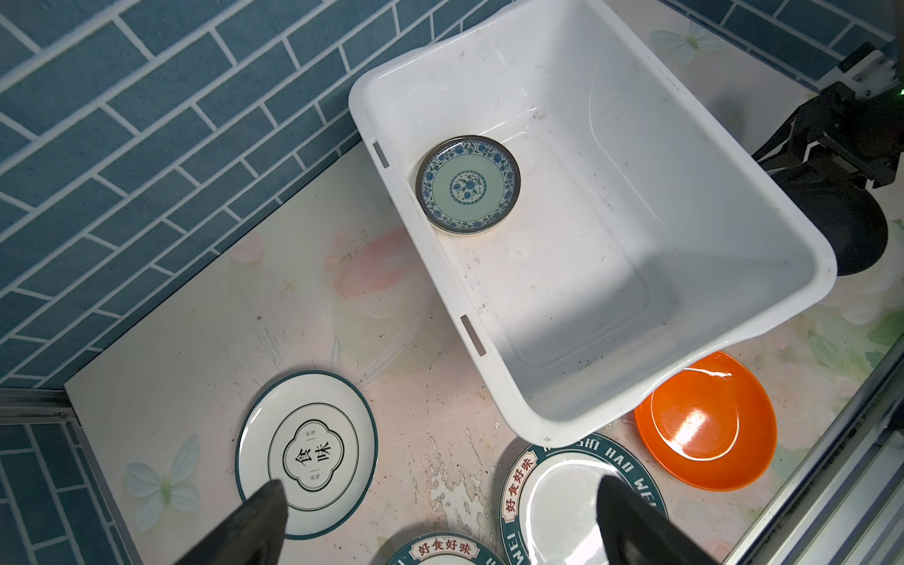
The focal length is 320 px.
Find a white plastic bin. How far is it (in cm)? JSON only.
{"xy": [577, 420], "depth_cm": 25.3}
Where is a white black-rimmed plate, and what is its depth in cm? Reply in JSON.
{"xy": [313, 450], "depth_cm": 40.2}
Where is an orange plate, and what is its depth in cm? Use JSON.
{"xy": [704, 420], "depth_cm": 37.7}
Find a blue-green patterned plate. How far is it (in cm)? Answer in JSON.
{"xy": [467, 184], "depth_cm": 46.5}
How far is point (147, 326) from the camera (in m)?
0.47
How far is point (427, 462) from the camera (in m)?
0.39
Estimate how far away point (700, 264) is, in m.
0.37
